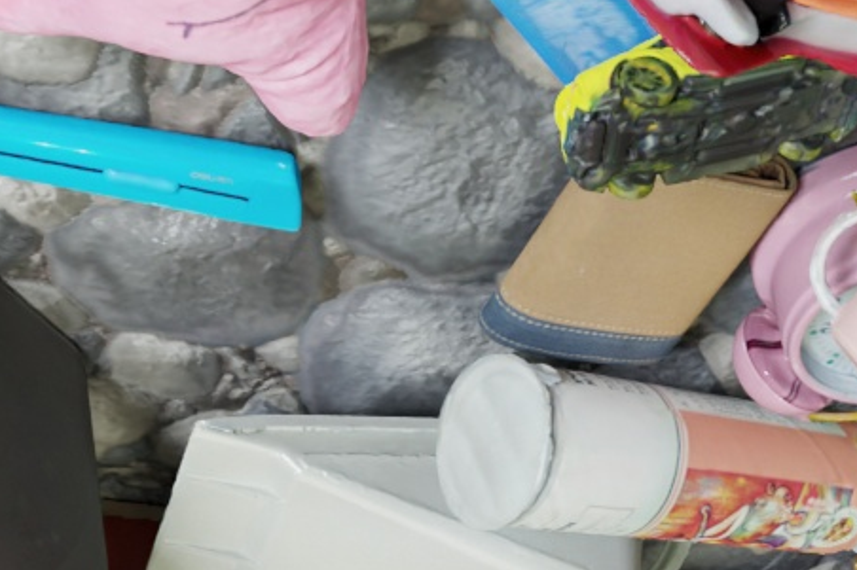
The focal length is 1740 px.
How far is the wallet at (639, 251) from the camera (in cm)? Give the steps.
Endpoints: (484, 327), (796, 177)
Physical span ≈ 13.6 cm
Apparent span = √((796 - 484)² + (327 - 177)²) = 346 px
Distance = focal length × physical span / apparent span = 1740 × 13.6 / 346 = 68.4 cm
